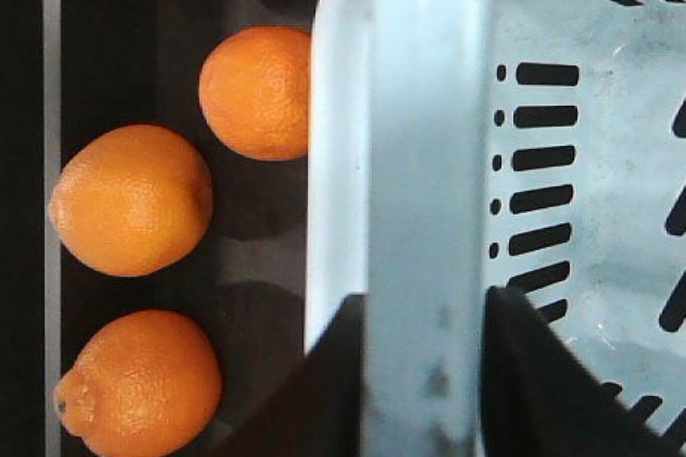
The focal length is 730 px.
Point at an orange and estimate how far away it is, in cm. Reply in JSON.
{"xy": [130, 203], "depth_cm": 42.7}
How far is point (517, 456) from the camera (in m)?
0.072
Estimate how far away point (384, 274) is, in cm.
7.9
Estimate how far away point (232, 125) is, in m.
0.381
